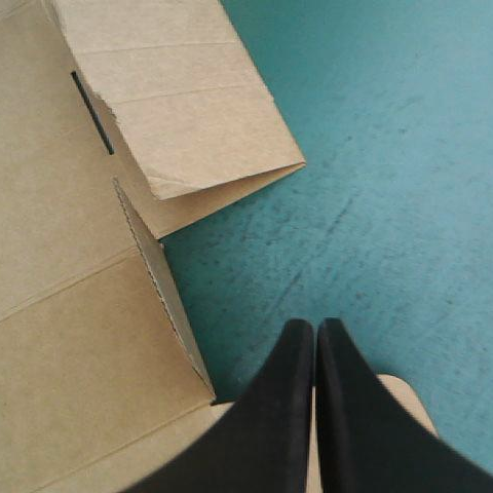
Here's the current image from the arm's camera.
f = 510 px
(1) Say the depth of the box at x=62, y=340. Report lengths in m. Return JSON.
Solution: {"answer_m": 0.299}
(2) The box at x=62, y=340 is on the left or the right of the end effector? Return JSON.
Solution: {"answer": "left"}
